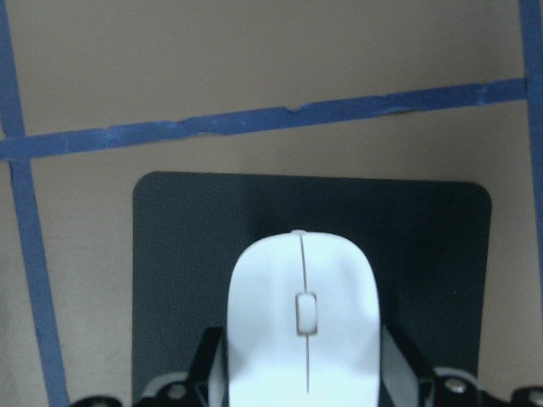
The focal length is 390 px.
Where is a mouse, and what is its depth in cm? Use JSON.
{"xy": [304, 315], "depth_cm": 14.9}
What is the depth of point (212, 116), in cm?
17.8
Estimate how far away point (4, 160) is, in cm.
17.7
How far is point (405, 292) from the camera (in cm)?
18.5
